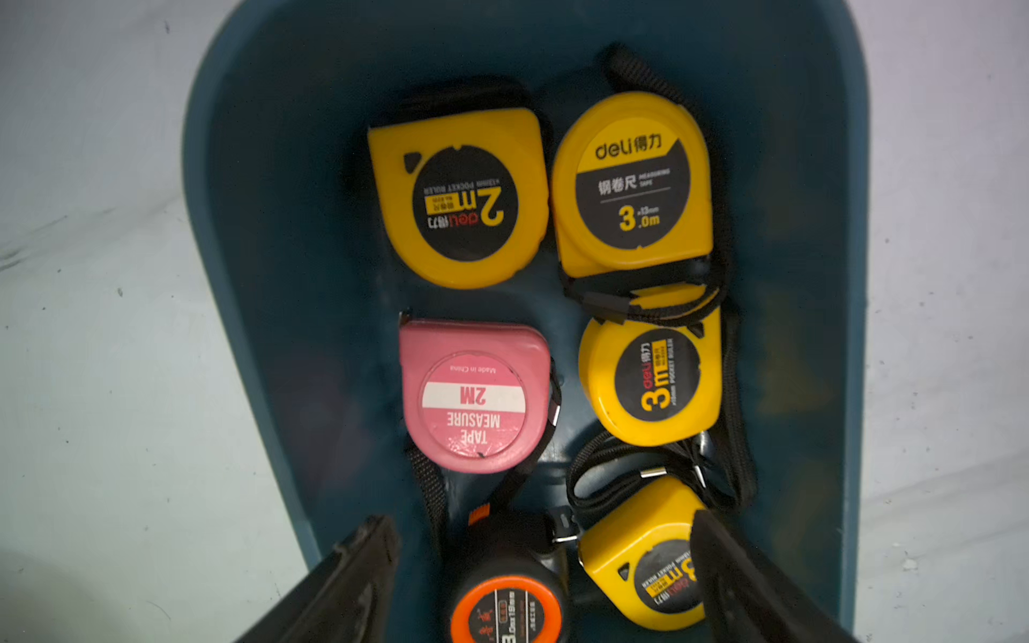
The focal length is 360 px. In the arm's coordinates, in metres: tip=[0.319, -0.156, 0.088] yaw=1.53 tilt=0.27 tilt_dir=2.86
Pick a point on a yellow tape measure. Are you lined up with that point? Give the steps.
Yellow tape measure: at (648, 563)
Spot straight below the gripper: (520, 428)
Gap right in the picture: about 0.051 m
Gap up in the picture: about -0.054 m
Picture right, in the arm's axes = (cos(yaw), sin(yaw)) = (cos(1.53), sin(1.53)) = (0.041, 0.999)
Picture up, in the arm's axes = (-sin(yaw), cos(yaw)) = (-0.999, 0.041)
Move = gap right * picture right + gap up * picture up = 0.051 * (0.041, 0.999) + (-0.054) * (-0.999, 0.041) = (0.056, 0.049) m
New position = tip + move = (0.319, -0.156) + (0.056, 0.049) = (0.375, -0.107) m
Distance to move = sqrt(0.056^2 + 0.049^2) = 0.074 m
Lined up (within 0.02 m)? 0.074 >= 0.02, so no
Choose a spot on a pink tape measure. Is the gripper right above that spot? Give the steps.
Pink tape measure: at (474, 396)
Spot straight below the gripper: (520, 428)
Gap right in the picture: about -0.019 m
Gap up in the picture: about 0.012 m
Picture right, in the arm's axes = (cos(yaw), sin(yaw)) = (cos(1.53), sin(1.53)) = (0.041, 0.999)
Picture up, in the arm's axes = (-sin(yaw), cos(yaw)) = (-0.999, 0.041)
Move = gap right * picture right + gap up * picture up = -0.019 * (0.041, 0.999) + 0.012 * (-0.999, 0.041) = (-0.013, -0.018) m
New position = tip + move = (0.319, -0.156) + (-0.013, -0.018) = (0.306, -0.174) m
Distance to move = sqrt((-0.013)^2 + (-0.018)^2) = 0.022 m
Lined up (within 0.02 m)? 0.022 >= 0.02, so no
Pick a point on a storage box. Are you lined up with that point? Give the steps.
Storage box: at (262, 233)
Spot straight below the gripper: (520, 428)
Gap right in the picture: about -0.071 m
Gap up in the picture: about 0.071 m
Picture right, in the arm's axes = (cos(yaw), sin(yaw)) = (cos(1.53), sin(1.53)) = (0.041, 0.999)
Picture up, in the arm's axes = (-sin(yaw), cos(yaw)) = (-0.999, 0.041)
Move = gap right * picture right + gap up * picture up = -0.071 * (0.041, 0.999) + 0.071 * (-0.999, 0.041) = (-0.074, -0.068) m
New position = tip + move = (0.319, -0.156) + (-0.074, -0.068) = (0.245, -0.224) m
Distance to move = sqrt((-0.074)^2 + (-0.068)^2) = 0.100 m
Lined up (within 0.02 m)? 0.100 >= 0.02, so no
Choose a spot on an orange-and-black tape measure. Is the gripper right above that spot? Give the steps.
Orange-and-black tape measure: at (505, 605)
Spot straight below the gripper: (520, 428)
Gap right in the picture: about -0.007 m
Gap up in the picture: about -0.062 m
Picture right, in the arm's axes = (cos(yaw), sin(yaw)) = (cos(1.53), sin(1.53)) = (0.041, 0.999)
Picture up, in the arm's axes = (-sin(yaw), cos(yaw)) = (-0.999, 0.041)
Move = gap right * picture right + gap up * picture up = -0.007 * (0.041, 0.999) + (-0.062) * (-0.999, 0.041) = (0.062, -0.010) m
New position = tip + move = (0.319, -0.156) + (0.062, -0.010) = (0.381, -0.166) m
Distance to move = sqrt(0.062^2 + (-0.010)^2) = 0.063 m
Lined up (within 0.02 m)? 0.063 >= 0.02, so no
